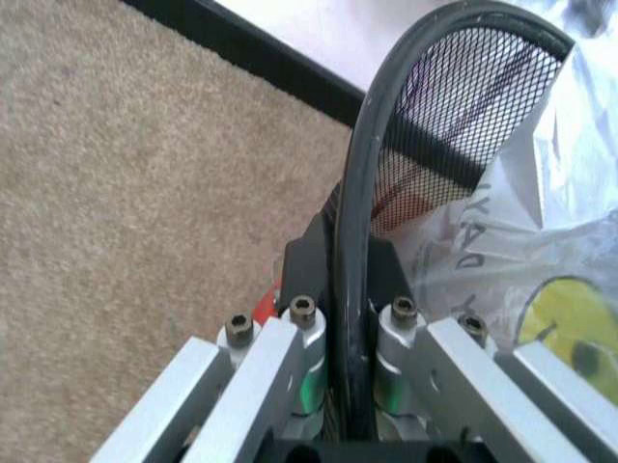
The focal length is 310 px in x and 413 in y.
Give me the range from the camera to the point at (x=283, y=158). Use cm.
39.2 cm
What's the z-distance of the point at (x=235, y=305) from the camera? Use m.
0.324 m
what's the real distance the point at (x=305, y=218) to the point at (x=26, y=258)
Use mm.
266 mm
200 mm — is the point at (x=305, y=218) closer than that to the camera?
No
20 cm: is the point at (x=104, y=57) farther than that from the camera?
Yes
